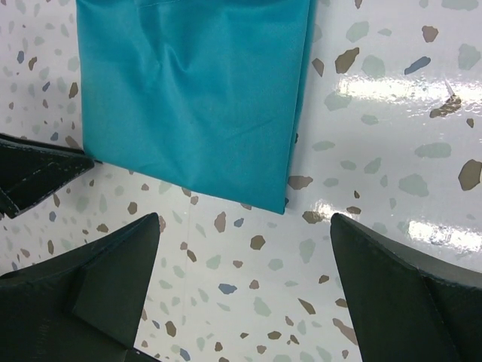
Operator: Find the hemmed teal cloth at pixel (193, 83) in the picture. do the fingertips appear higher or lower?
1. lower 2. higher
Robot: 1.
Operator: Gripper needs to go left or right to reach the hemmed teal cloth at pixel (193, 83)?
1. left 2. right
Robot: 1.
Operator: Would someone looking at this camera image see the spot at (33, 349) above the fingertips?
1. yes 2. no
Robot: 2.
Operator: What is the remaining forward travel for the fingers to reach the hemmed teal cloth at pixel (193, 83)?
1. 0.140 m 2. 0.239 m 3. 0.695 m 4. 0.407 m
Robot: 1.
